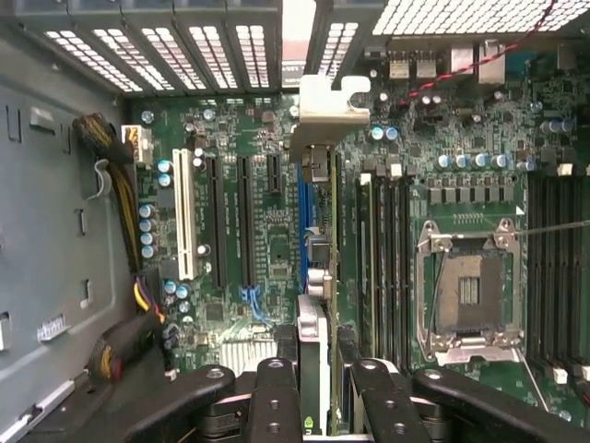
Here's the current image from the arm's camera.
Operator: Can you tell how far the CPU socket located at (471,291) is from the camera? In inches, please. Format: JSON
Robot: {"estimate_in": 10.3}
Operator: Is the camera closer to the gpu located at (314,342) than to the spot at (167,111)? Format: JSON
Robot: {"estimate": true}
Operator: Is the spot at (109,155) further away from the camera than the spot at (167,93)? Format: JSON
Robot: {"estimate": false}
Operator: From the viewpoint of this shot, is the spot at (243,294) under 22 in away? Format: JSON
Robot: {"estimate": true}
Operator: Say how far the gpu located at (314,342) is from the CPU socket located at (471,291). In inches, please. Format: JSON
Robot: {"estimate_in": 7.0}
